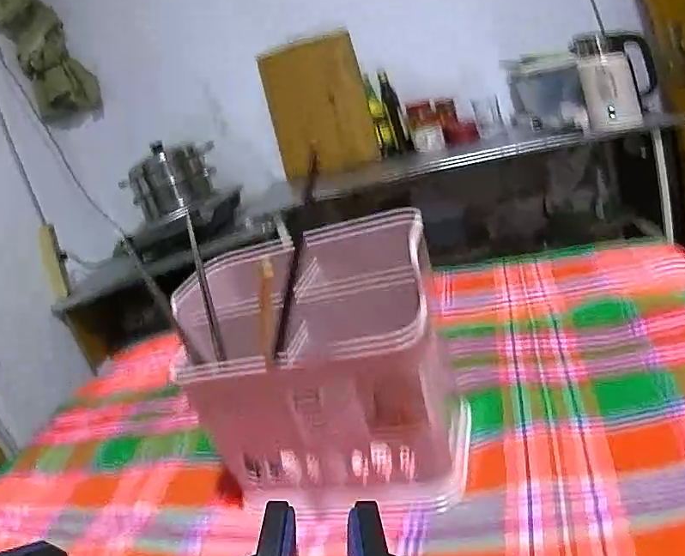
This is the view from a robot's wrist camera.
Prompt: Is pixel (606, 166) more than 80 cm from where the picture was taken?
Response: Yes.

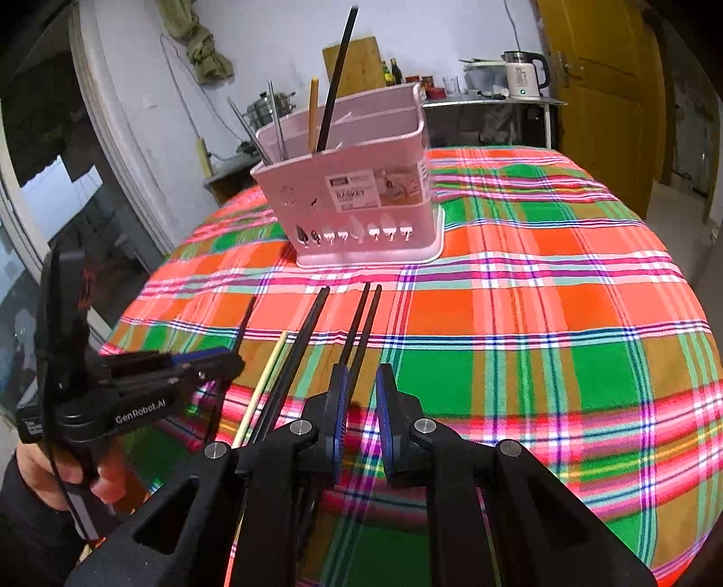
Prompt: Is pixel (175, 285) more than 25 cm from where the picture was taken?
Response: Yes.

